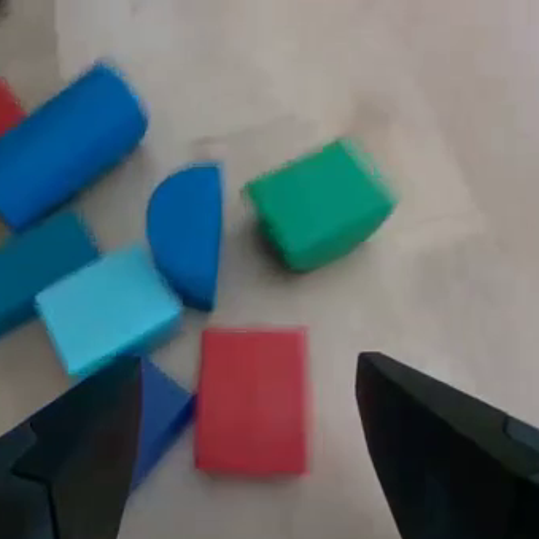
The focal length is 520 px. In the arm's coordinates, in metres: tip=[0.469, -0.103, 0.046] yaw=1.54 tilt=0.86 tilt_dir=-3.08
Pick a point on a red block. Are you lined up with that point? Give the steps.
Red block: at (250, 401)
Spot straight below the gripper: (252, 409)
Offset right in the image ≈ 0.000 m
Offset up in the image ≈ 0.003 m
Image right, in the arm's axes = (cos(yaw), sin(yaw)) = (cos(1.54), sin(1.54)) = (0.031, 1.000)
Image up, in the arm's axes = (-sin(yaw), cos(yaw)) = (-1.000, 0.031)
Move = offset right * image right + offset up * image up = 0.000 * (0.031, 1.000) + 0.003 * (-1.000, 0.031) = (-0.003, 0.000) m
Goal = tip + move = (0.469, -0.103) + (-0.003, 0.000) = (0.466, -0.103) m
Distance to move = sqrt((-0.003)^2 + 0.000^2) = 0.003 m
Lined up (within 0.02 m)? 0.003 < 0.02, so yes
